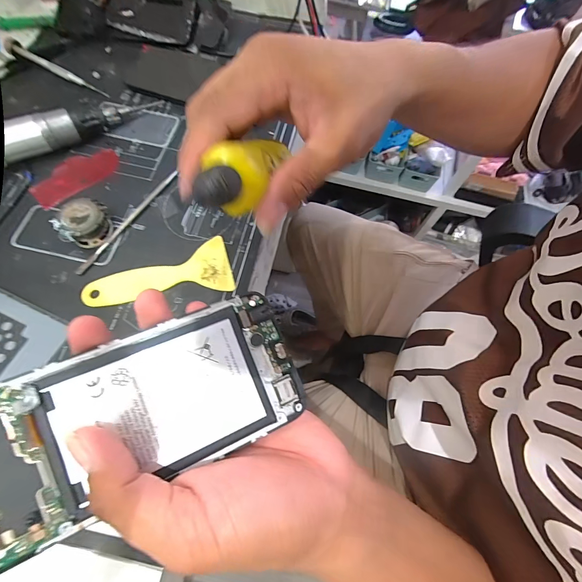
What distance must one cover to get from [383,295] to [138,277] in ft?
1.152

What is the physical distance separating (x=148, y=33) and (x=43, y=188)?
23.3 cm

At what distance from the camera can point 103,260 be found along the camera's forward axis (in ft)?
0.928

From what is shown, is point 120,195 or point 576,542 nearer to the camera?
point 576,542

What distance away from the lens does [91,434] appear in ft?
0.446

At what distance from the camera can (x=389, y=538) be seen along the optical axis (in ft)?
0.543

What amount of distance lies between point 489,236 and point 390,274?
156 millimetres

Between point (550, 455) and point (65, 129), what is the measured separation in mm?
448

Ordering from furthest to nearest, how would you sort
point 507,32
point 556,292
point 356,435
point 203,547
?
point 507,32 > point 356,435 > point 556,292 > point 203,547

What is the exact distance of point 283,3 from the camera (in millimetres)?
402

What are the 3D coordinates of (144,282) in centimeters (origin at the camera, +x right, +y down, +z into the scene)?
(-12.7, -0.7, 27.7)

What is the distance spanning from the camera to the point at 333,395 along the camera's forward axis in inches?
19.13

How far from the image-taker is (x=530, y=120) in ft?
0.924

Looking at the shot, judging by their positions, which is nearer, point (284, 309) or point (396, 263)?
point (396, 263)

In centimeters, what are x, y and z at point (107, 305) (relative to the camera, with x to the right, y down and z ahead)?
(-15.4, 1.2, 26.8)

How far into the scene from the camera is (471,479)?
254mm

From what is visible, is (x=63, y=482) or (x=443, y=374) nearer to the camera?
(x=63, y=482)

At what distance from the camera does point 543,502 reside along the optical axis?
0.556 ft

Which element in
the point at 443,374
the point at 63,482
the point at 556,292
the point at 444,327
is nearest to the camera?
the point at 63,482

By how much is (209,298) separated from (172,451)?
144mm

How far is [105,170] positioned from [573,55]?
419 mm

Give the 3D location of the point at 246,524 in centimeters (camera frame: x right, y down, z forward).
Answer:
(-1.7, 9.0, 12.3)

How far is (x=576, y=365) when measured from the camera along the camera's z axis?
0.632 feet
